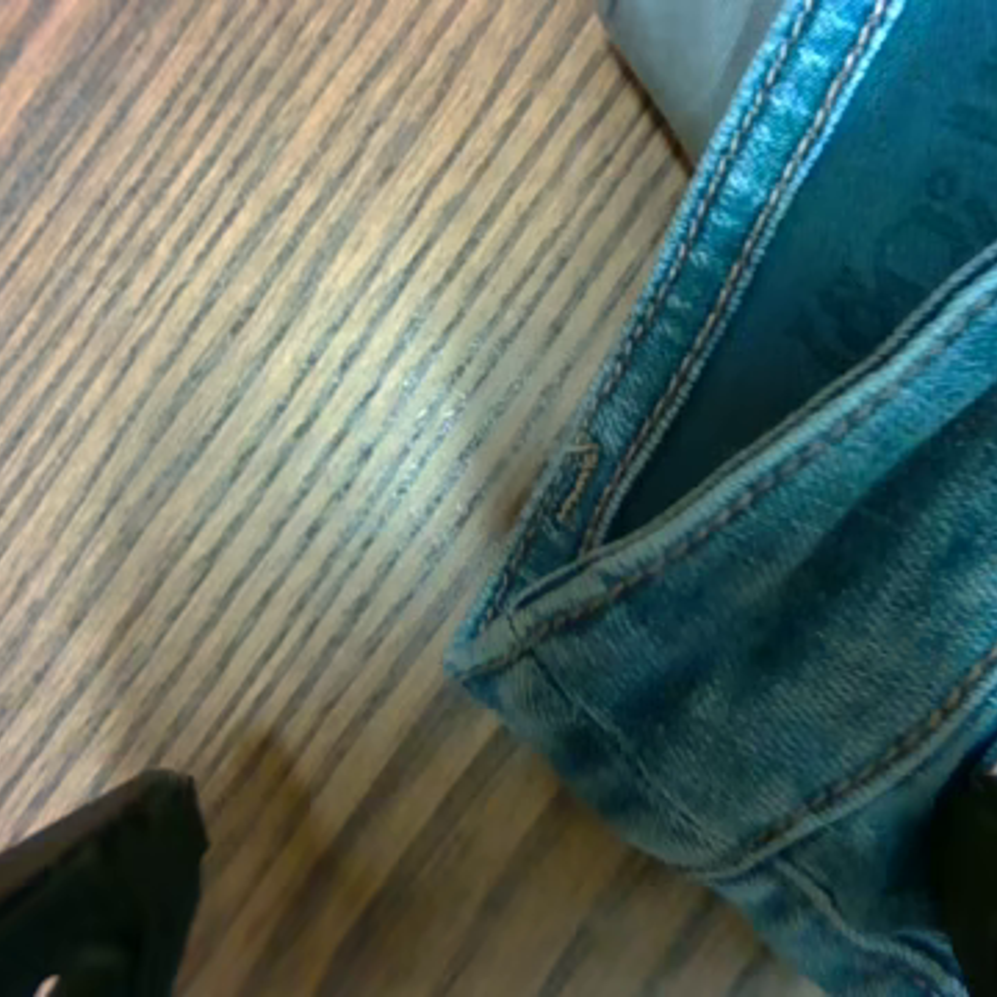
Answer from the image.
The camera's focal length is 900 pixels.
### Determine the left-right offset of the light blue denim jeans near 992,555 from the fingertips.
1.4in right

